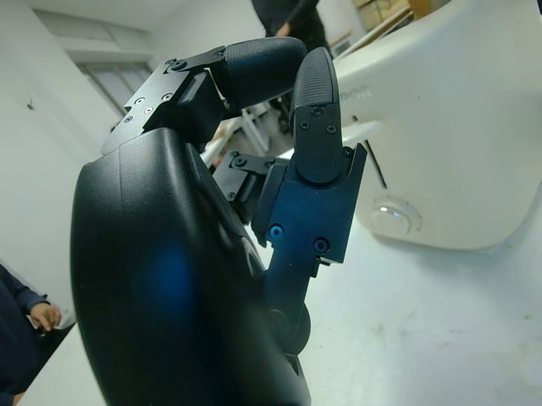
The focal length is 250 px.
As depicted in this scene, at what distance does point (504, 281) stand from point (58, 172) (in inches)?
79.33

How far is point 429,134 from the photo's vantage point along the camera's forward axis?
0.15m

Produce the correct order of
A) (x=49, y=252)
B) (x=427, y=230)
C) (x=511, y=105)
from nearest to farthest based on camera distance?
(x=511, y=105) < (x=427, y=230) < (x=49, y=252)

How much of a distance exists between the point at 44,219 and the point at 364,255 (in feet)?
5.74

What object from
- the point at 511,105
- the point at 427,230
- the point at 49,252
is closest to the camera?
the point at 511,105

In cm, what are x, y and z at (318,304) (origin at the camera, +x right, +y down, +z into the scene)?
(5.0, 10.1, 23.7)

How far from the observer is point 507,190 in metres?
0.17

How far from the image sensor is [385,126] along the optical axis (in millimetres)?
162

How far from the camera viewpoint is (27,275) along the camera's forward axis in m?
1.22

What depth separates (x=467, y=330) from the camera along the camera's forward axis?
159 mm

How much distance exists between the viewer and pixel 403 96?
5.68 inches

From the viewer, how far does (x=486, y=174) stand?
0.16m

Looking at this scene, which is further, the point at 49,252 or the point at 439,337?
the point at 49,252

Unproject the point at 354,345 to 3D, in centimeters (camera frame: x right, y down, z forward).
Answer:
(6.8, 11.2, 18.9)

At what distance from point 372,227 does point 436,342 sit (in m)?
0.10

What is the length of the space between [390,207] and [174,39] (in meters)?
3.77

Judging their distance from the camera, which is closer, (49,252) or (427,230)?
(427,230)

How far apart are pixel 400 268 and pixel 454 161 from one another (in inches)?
4.21

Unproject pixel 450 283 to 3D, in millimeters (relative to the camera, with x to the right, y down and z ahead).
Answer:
(140, 66, 188)

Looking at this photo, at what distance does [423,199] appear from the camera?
0.18 meters

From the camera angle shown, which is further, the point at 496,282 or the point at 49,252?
the point at 49,252

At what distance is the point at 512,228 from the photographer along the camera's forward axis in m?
0.18

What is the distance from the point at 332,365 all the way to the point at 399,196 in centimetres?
13.6
